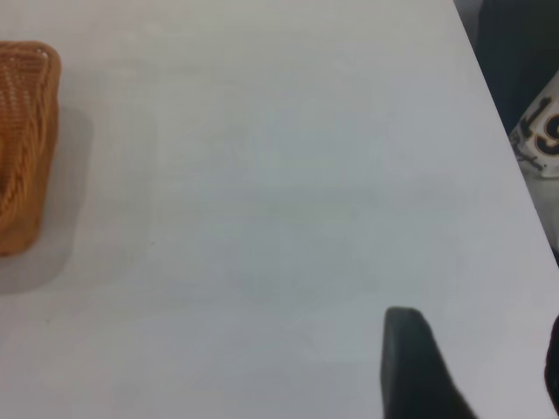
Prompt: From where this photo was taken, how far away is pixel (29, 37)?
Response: 0.600 m

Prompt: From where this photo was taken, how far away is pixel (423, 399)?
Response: 0.087 m

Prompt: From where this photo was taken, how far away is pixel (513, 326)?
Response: 0.442 m

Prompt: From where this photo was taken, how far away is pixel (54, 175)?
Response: 0.504 m

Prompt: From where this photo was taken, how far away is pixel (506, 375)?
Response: 0.420 m

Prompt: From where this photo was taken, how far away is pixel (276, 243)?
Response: 0.474 m

